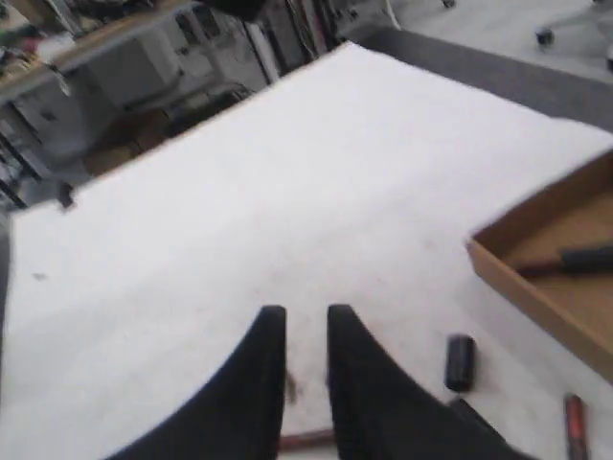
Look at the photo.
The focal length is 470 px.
Along the viewing direction, how far away is the spot at pixel (151, 126)?
=> 213.0 cm
Along the viewing direction, how far away is the spot at pixel (281, 151)?
=> 60.0 cm
Which is closest to the camera between the spot at pixel (579, 294) and the spot at pixel (321, 225)?
=> The spot at pixel (579, 294)
Estimate depth: the spot at pixel (580, 359).
=> 29.3 cm
Given 51 cm, is the spot at pixel (388, 335) nearer the camera than that?
=> Yep
How far does the spot at pixel (361, 330) lie from the point of view of this shot?
=> 10.0 cm
